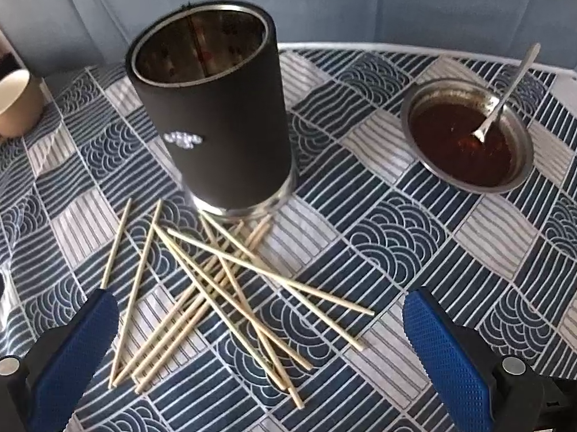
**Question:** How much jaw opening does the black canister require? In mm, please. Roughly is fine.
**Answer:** 98

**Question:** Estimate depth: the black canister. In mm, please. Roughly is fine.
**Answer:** 233

